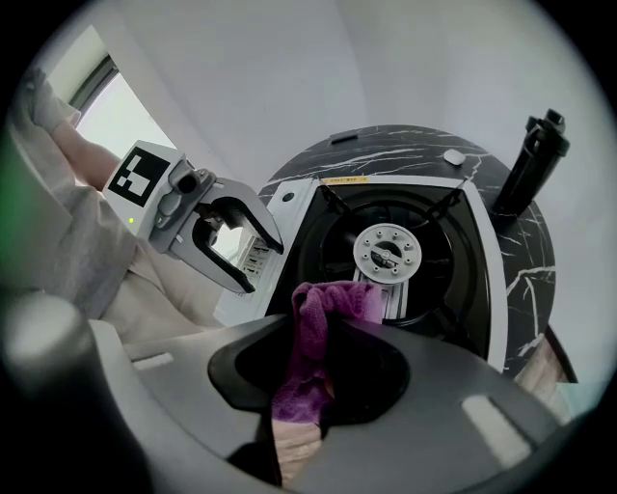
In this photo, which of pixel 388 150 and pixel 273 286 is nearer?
pixel 273 286

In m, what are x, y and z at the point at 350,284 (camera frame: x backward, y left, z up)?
(-0.110, -0.032, -0.032)

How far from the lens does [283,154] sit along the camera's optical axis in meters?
0.68

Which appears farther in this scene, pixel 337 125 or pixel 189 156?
pixel 337 125

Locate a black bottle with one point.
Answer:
(535, 163)

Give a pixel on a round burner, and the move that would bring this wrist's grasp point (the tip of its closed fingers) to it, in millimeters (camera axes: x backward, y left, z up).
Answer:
[388,254], offset (-34, -89, 42)

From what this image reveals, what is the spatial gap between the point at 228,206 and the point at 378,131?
585 millimetres

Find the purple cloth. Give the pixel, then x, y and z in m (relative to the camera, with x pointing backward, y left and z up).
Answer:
(328, 303), at (-0.101, -0.014, -0.044)

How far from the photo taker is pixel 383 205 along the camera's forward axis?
0.16 meters

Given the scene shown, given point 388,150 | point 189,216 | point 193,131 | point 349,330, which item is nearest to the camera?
point 349,330

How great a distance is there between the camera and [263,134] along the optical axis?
1.859ft

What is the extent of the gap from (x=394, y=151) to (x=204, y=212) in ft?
1.55

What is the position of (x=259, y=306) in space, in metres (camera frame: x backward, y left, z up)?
(-0.151, 0.055, -0.070)

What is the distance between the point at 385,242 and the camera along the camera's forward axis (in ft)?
0.49

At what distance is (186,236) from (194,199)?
0.137 ft

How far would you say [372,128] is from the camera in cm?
46.1

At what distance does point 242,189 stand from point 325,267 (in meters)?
0.13

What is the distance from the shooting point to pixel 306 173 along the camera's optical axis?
0.42m

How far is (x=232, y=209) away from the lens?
0.16 m

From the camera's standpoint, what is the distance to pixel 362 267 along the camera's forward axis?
0.443 feet
